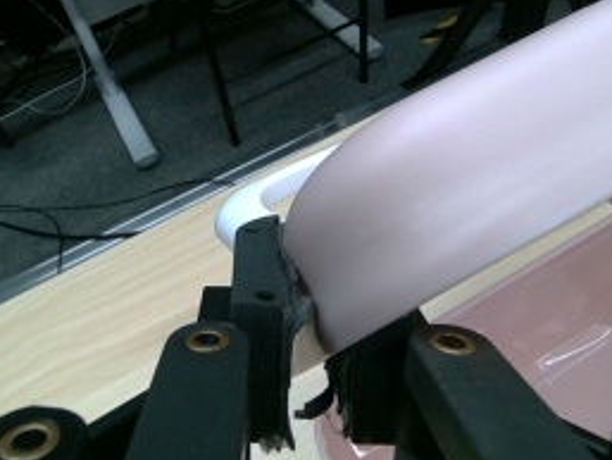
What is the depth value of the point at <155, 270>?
0.409 meters.
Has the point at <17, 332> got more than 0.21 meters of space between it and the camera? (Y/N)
Y.
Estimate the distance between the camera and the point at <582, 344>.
0.334 meters.
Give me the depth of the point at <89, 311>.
0.391 meters.
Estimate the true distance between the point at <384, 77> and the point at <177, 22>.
0.715 meters.
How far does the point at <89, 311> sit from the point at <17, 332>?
0.060 meters.
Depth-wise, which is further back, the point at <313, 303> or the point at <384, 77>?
The point at <384, 77>.
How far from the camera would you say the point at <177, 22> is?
1.687 meters.
